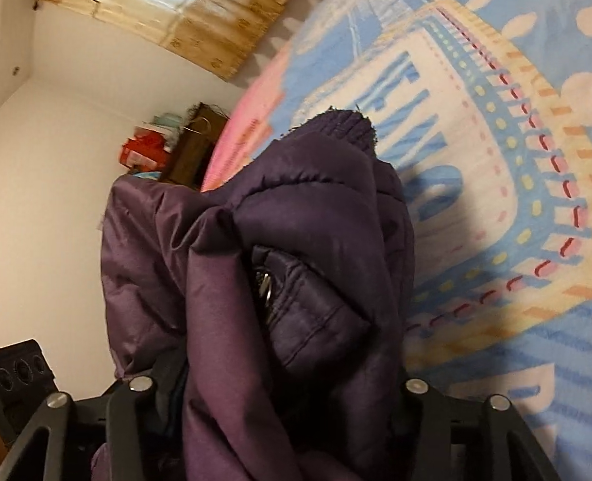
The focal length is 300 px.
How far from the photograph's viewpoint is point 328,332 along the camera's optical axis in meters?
0.07

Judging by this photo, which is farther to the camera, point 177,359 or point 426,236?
point 426,236

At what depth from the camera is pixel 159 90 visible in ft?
6.47

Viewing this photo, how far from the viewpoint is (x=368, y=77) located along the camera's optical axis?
0.24 metres

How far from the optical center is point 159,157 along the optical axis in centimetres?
200.2

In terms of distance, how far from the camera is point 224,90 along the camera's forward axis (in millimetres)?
1963

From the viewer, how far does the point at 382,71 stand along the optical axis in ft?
0.74

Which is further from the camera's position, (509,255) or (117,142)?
(117,142)

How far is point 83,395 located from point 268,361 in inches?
80.87

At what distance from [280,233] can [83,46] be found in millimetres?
2692

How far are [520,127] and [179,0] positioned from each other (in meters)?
2.04

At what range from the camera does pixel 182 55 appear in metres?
1.66

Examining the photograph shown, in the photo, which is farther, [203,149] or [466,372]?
[203,149]

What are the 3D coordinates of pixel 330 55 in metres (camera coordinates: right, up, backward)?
(0.055, 0.270, -0.378)

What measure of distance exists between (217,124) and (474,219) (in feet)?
7.31

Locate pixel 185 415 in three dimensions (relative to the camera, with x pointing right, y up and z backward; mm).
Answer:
(-29, -47, -67)

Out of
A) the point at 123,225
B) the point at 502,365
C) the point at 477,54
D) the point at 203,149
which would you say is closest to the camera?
the point at 502,365

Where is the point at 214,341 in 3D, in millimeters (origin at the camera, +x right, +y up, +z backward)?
(-21, -26, -72)

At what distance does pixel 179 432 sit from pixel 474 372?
99 millimetres

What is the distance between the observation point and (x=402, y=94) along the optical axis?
0.618 feet

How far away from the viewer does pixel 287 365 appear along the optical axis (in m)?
0.07

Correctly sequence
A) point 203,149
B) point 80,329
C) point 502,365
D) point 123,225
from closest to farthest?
point 502,365, point 123,225, point 80,329, point 203,149

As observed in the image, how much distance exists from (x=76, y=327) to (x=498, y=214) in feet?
6.86
